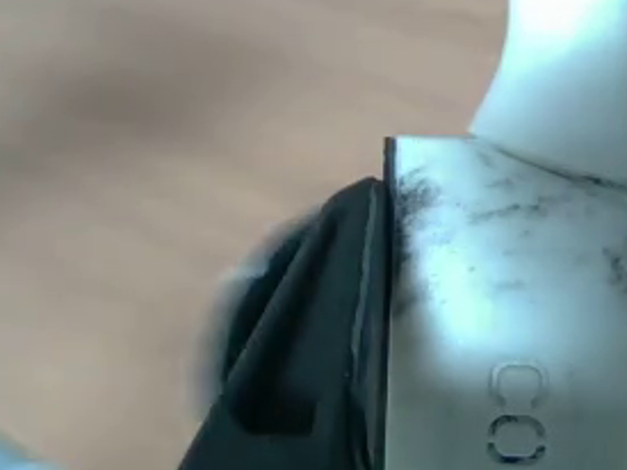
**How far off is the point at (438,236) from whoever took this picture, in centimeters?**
Roughly 11.9 centimeters from the viewpoint.

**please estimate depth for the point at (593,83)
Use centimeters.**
I'd estimate 11.6 centimeters.

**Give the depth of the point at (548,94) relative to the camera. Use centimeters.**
11.8 centimeters from the camera.

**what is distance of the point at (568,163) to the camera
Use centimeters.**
It's roughly 11.6 centimeters from the lens.

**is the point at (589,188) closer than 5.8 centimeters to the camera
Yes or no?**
No.

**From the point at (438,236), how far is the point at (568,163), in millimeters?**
Roughly 24 millimeters in a straight line.

